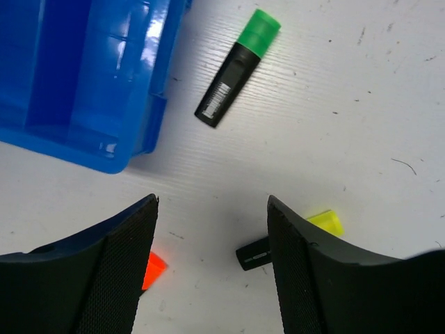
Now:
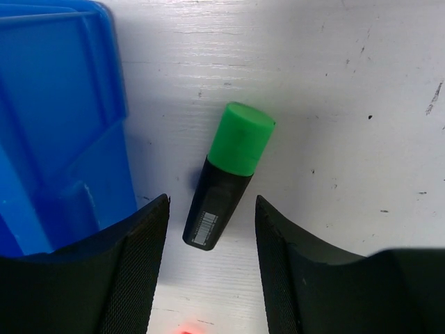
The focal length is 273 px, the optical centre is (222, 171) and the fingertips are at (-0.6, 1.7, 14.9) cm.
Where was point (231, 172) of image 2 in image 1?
[251, 50]
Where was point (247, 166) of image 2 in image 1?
[260, 50]
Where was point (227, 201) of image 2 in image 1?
[240, 75]
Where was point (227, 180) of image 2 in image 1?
[246, 55]
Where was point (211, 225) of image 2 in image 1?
[223, 97]
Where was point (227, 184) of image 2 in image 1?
[245, 58]
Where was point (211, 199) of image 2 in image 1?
[230, 70]
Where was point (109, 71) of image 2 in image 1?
out of view
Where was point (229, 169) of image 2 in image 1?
[250, 47]
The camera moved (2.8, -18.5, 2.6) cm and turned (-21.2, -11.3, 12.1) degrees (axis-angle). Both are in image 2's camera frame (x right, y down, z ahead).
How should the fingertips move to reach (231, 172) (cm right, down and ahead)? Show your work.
Same point in image 1: (251, 50)
Lens distortion: small
With the camera's turn undone = (251, 50) rotated by (21.2, 11.3, -12.1) degrees = (276, -123)
Shift in y = -123 - 172 = -295 px
Pixels from centre = -123 - 171 = -294 px
Depth = (focal length * move down - pixels from centre * move ahead) / shift = (273 * (-18.5) - (-294) * 2.6) / (-295) = (-5050.5 - (-764.4)) / (-295) = -4286.1 / (-295) = 14.5 cm
Right of the camera = (x - centre x) * depth / focal length = (231 - 222) * 14.5 / 273 = 0.5 cm
Down from the camera = (y - centre y) * depth / focal length = (172 - 171) * 14.5 / 273 = 0.1 cm
From the fingertips = (right, down, depth) - fingertips = (0.5, 0.1, 14.5) - (-0.6, 1.7, 14.9) = (1.1, -1.6, -0.4) cm
Is that point where the fingertips would close? maybe
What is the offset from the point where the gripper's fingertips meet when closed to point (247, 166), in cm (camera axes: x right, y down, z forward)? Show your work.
Same point in image 1: (260, 50)
Lens distortion: small
With the camera's turn undone = (260, 50) rotated by (21.2, 11.3, -12.1) degrees = (289, -129)
Shift in y = -129 - 166 = -295 px
Pixels from centre = -129 - 171 = -300 px
Depth = (focal length * move down - pixels from centre * move ahead) / shift = (273 * (-18.5) - (-300) * 2.6) / (-295) = (-5050.5 - (-780)) / (-295) = -4270.5 / (-295) = 14.5 cm
Right of the camera = (x - centre x) * depth / focal length = (247 - 222) * 14.5 / 273 = 1.3 cm
Down from the camera = (y - centre y) * depth / focal length = (166 - 171) * 14.5 / 273 = -0.3 cm
From the fingertips = (right, down, depth) - fingertips = (1.3, -0.3, 14.5) - (-0.6, 1.7, 14.9) = (1.9, -2.0, -0.4) cm
Is that point where the fingertips would close? maybe
